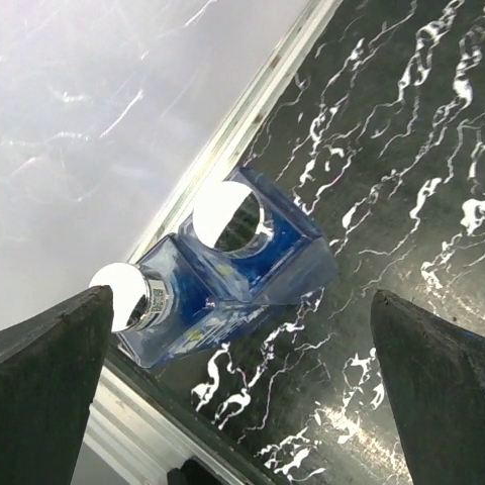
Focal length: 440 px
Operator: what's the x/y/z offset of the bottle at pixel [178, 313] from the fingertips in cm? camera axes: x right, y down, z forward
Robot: (-3.3, 1.7, 8.0)
